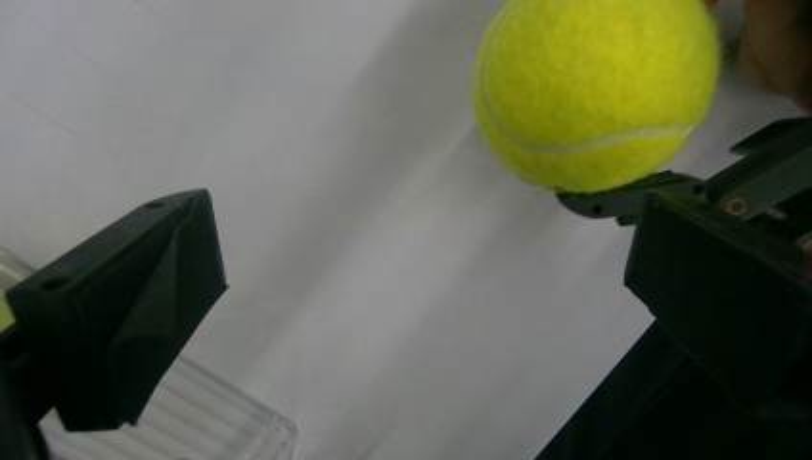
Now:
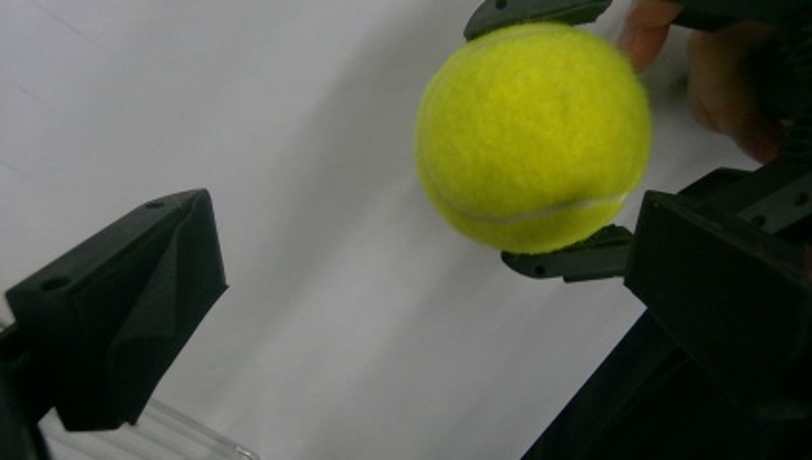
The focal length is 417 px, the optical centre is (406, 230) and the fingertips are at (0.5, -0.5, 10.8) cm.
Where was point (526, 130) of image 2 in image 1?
[597, 53]
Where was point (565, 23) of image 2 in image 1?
out of view
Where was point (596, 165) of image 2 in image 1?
[667, 89]
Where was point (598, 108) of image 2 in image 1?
[671, 31]
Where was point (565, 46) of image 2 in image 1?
out of view
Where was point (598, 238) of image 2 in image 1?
[658, 177]
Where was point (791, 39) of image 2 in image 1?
out of view
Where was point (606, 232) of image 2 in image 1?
[663, 175]
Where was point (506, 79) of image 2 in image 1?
[578, 4]
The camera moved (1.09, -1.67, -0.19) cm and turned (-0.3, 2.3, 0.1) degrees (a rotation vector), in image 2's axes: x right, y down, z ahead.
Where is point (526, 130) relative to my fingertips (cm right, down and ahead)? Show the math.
Match in image 1: (597, 53)
Lens distortion: small
Corrected for the turn = (597, 53) rotated by (0.3, -2.3, -0.1) degrees = (577, 53)
Disparity in y = 53 - 130 = -77 px
Pixels from centre = 53 - 230 = -177 px
Depth = (focal length * move down - pixels from centre * move ahead) / disparity = (417 * (-1.67) - (-177) * (-0.19)) / (-77) = (-696.39 - 33.63) / (-77) = -730.02 / (-77) = 9.5 cm
Right of the camera = (x - centre x) * depth / focal length = (526 - 406) * 9.5 / 417 = 2.7 cm
Down from the camera = (y - centre y) * depth / focal length = (130 - 230) * 9.5 / 417 = -2.3 cm
From the fingertips = (right, down, depth) - fingertips = (2.7, -2.3, 9.5) - (0.5, -0.5, 10.8) = (2.2, -1.8, -1.3) cm
If I closed now, would that point be between the fingertips? no
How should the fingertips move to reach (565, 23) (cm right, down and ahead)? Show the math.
Match in image 1: out of view, so can't triangulate
Depth ≈ 11.5 cm
Right of the camera = (x - centre x) * depth / focal length = (565 - 406) * 11.5 / 417 = 4.4 cm
Down from the camera = (y - centre y) * depth / focal length = (23 - 230) * 11.5 / 417 = -5.7 cm
From the fingertips = (right, down, depth) - fingertips = (4.4, -5.7, 11.5) - (0.5, -0.5, 10.8) = (3.9, -5.2, 0.7) cm
If I closed now, would that point be between the fingertips? no
